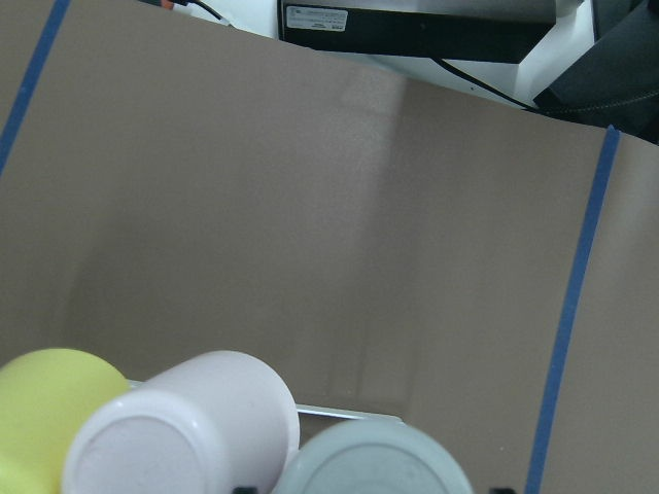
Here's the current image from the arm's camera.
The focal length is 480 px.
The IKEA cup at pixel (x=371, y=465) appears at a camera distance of 5 inches.
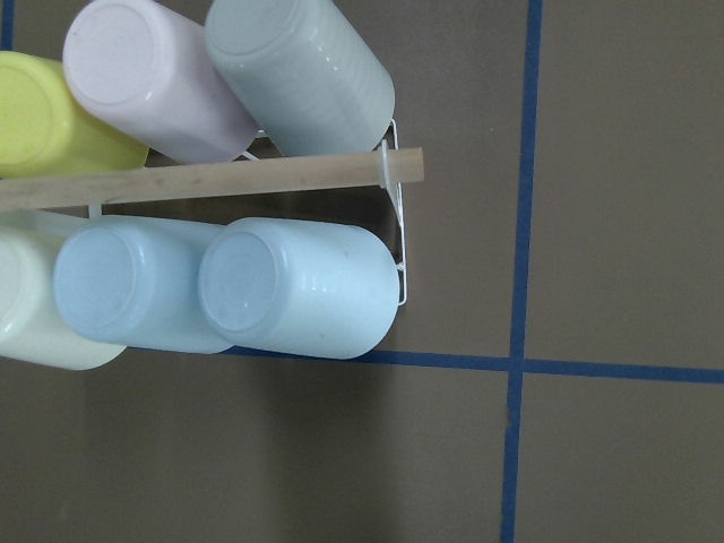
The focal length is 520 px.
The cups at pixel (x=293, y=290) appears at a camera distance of 9 inches.
